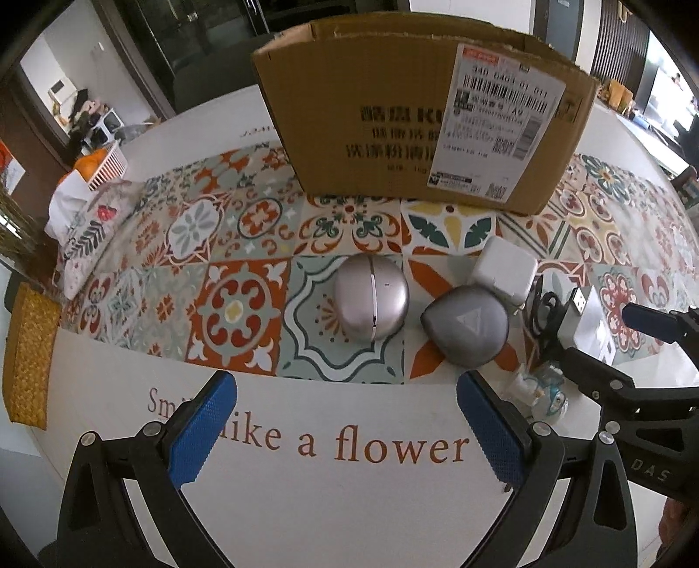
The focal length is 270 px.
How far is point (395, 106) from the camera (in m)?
0.139
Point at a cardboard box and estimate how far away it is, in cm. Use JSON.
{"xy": [355, 91], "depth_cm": 13.0}
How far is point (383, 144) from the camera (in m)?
0.173
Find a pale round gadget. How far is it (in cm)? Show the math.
Location: (372, 294)
Opposite edges: (371, 254), (371, 341)
Apparent size = 341 - 254 = 87 px
Real size ≈ 6.0 cm
Depth = focal length * real size / apparent size = 270 * 6.0 / 87 = 18.6 cm
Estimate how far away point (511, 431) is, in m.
0.064
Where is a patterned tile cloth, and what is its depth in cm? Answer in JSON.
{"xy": [219, 271], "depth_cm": 24.0}
